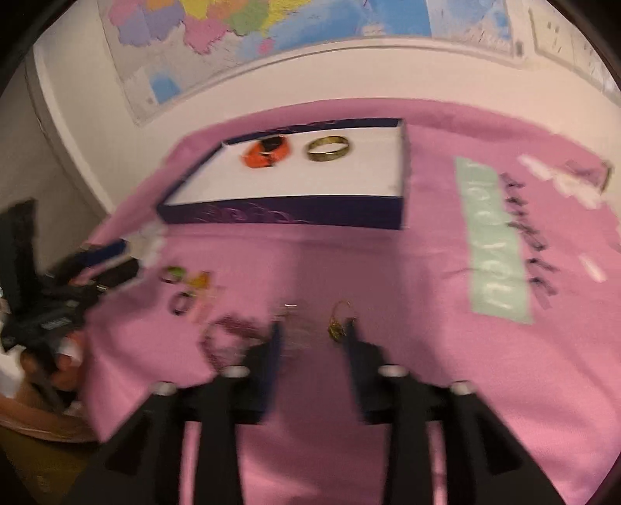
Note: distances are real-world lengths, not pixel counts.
* **the spot at (195, 270) to the spot at (136, 232) straight line:** 20.0 centimetres.
* **camera range to the spot at (168, 293):** 19.4 centimetres.
* **the spot at (369, 242) z distance from camera:** 17.6 centimetres.
* **less depth (the spot at (195, 270) vs the spot at (321, 316)):** The spot at (321, 316).
* **depth reading for the spot at (136, 232):** 29.6 centimetres.
* **sensor-to-spot at (487, 217) distance:** 16.2 centimetres.
